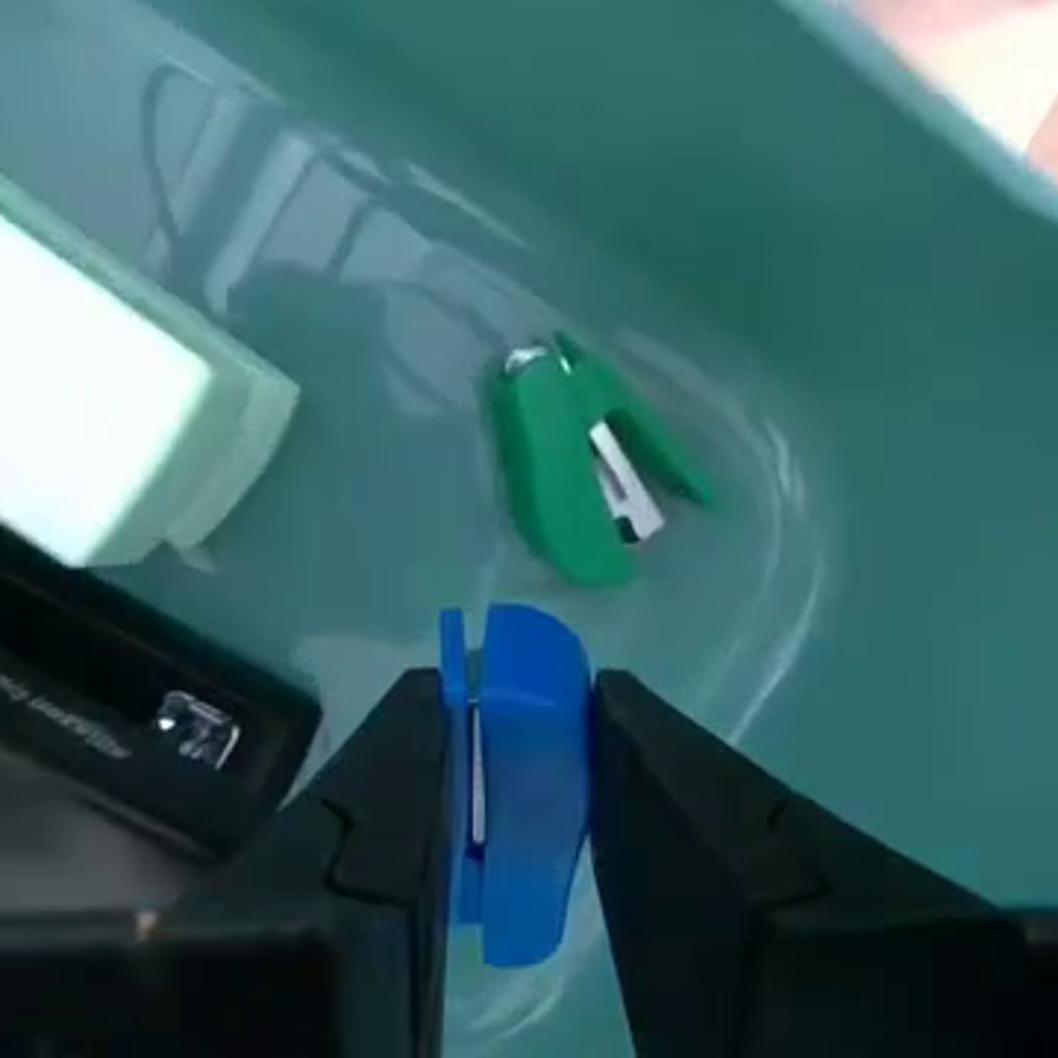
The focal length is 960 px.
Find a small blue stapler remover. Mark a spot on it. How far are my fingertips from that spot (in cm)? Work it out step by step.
Where the fingertips would meet: at (510, 704), depth: about 11.0 cm
Small blue stapler remover: at (515, 692), depth: about 9.4 cm
Forward = object depth - fingertip depth = 9.4 - 11.0 = -1.6 cm
Right of the fingertips: about -0.1 cm
Down from the fingertips: about -0.4 cm
Total distance = sqrt(forward^2 + right^2 + down^2) = sqrt((-1.6)^2 + (-0.1)^2 + (-0.4)^2) = 1.7 cm
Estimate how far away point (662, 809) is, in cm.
7.3
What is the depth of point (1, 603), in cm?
13.2
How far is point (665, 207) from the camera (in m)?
0.125
